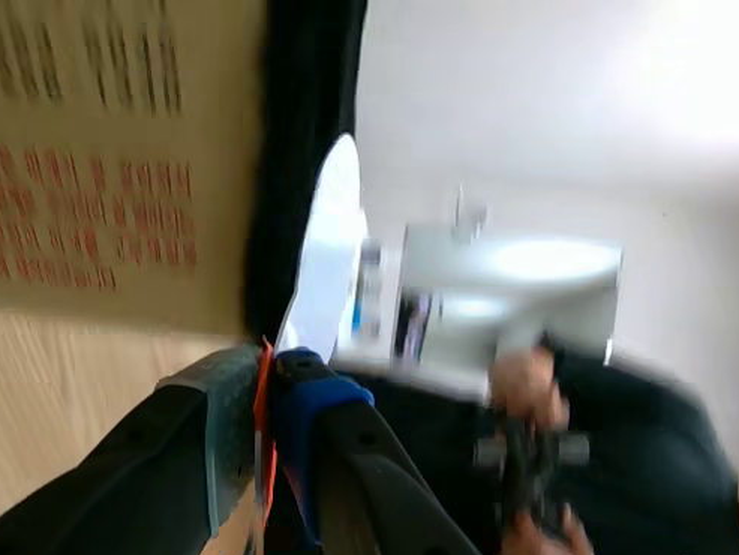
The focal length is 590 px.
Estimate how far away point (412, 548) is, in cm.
6.8
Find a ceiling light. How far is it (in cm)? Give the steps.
Location: (556, 260)
Edges: (486, 260), (619, 260)
Apparent size = 619 - 486 = 133 px
Real size ≈ 56.0 cm
Distance = focal length * real size / apparent size = 590 * 56.0 / 133 = 248.4 cm
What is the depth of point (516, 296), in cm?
281.8
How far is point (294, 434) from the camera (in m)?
0.109
